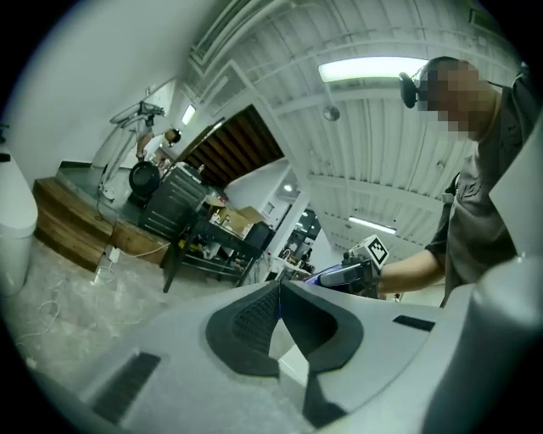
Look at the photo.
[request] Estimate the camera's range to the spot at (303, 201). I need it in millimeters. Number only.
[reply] 3021
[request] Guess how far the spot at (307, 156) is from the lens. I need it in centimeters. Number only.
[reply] 245.1
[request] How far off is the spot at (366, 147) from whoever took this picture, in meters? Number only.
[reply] 1.573
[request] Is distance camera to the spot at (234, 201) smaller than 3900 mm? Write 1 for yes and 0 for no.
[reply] 1
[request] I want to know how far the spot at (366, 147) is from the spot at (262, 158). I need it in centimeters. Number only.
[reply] 206.4
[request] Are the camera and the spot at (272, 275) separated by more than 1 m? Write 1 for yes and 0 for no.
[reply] 1
